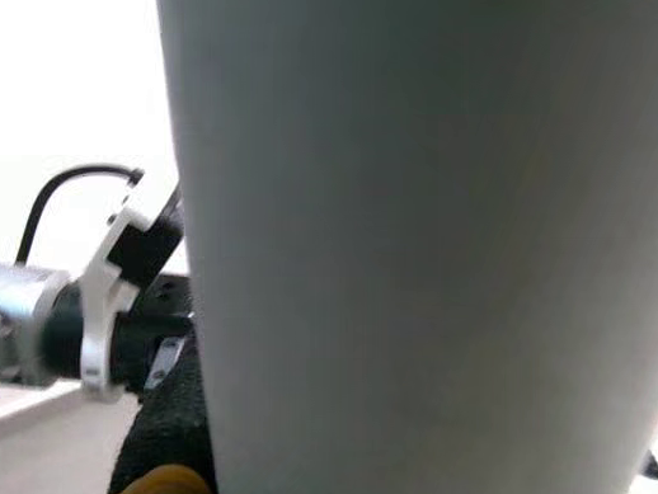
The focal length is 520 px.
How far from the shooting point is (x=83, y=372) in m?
0.23

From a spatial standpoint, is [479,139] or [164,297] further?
[164,297]

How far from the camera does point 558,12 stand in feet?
0.12

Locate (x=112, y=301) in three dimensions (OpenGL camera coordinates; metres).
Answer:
(-0.095, -0.024, -0.222)

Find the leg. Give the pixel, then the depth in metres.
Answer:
(433,258), 0.044 metres

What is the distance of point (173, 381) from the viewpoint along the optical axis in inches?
3.13

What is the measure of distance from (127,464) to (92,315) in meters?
0.18

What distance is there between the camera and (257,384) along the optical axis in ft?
0.18

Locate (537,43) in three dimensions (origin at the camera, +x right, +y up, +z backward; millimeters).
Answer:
(15, 14, -37)

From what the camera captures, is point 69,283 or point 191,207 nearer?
point 191,207

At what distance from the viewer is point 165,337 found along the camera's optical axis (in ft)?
0.73

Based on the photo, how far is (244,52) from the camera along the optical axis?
0.04 meters

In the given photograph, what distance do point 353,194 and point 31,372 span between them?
26.1 cm

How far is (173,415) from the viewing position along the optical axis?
0.07 metres

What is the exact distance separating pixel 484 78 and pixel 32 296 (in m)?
0.26

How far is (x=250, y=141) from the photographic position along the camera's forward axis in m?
0.04
